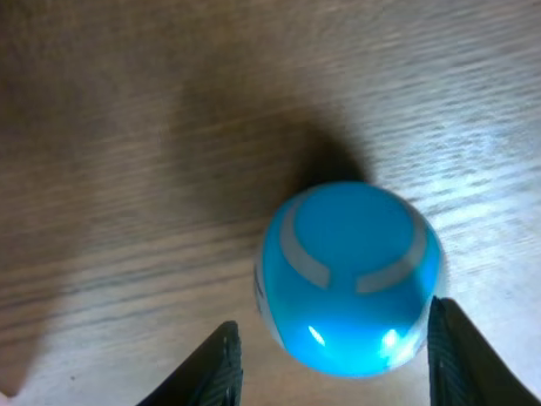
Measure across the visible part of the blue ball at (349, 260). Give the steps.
Physical size ≈ 5.3 cm
Opposite edges: (325, 372), (366, 184)
Size in the image = √((366 − 325)² + (372 − 184)²) = 192 px
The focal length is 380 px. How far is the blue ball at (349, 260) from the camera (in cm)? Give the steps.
Distance from the camera = focal length × physical size ÷ size in the image = 380 × 5.3 ÷ 192 = 10.5 cm
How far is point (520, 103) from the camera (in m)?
0.132
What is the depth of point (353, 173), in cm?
13.8
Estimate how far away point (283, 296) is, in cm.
10.1
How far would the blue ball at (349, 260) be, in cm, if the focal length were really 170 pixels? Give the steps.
Distance from the camera = focal length × physical size ÷ size in the image = 170 × 5.3 ÷ 192 = 4.7 cm
